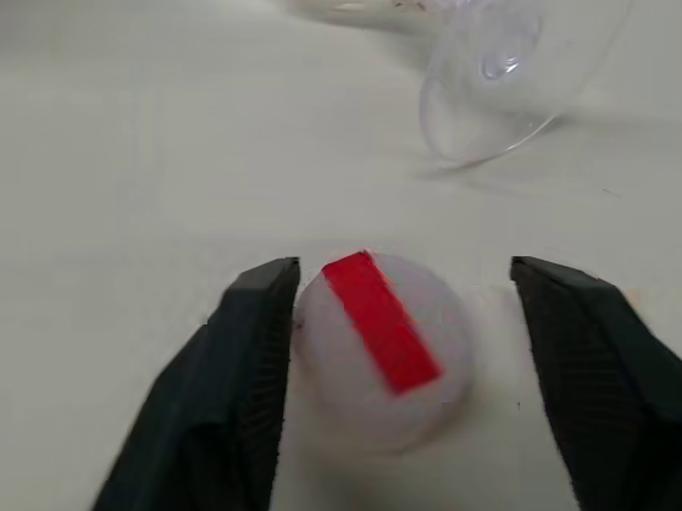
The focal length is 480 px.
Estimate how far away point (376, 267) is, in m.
0.10
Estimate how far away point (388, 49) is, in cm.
18.2
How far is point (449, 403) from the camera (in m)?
0.09
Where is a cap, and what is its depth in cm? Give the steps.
Location: (387, 350)
Endpoints: (383, 254), (383, 450)
Size in pixels = 450 - 254 = 196 px
Actual size ≈ 3.9 cm
Distance from the camera = focal length · actual size / size in pixels = 480 · 3.9 / 196 = 9.6 cm
